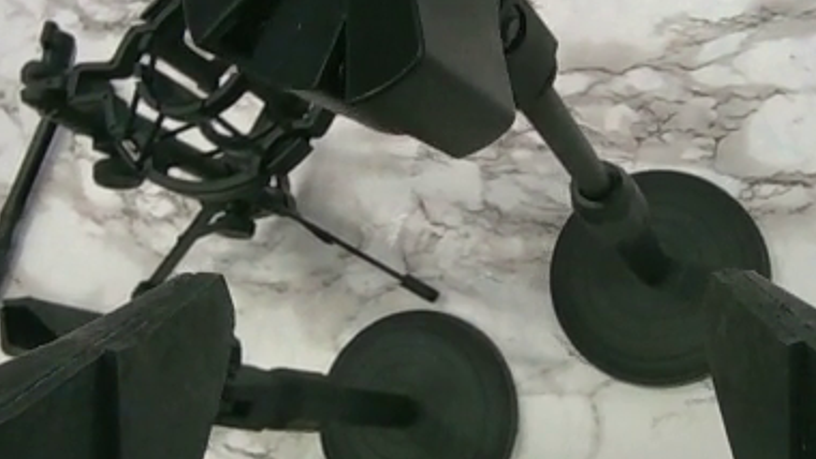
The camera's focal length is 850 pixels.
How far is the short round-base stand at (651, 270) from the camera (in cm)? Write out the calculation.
Physical span ≈ 11.0 cm
Edge pixels: (593, 366), (707, 181)
Span in pixels = sqrt((707 - 593)^2 + (366 - 181)^2) = 217 px
Depth = focal length * physical span / span in pixels = 850 * 11.0 / 217 = 43.1 cm
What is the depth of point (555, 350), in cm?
43.9
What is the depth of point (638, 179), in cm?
44.4
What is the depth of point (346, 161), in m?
0.512
